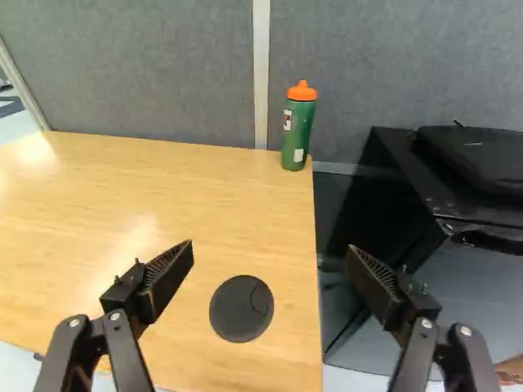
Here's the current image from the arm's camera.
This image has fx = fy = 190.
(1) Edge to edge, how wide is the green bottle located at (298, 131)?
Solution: 68 mm or so.
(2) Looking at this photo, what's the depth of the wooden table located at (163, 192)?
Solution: It's 476 mm away.
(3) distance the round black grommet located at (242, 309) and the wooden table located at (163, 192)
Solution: Approximately 346 mm.
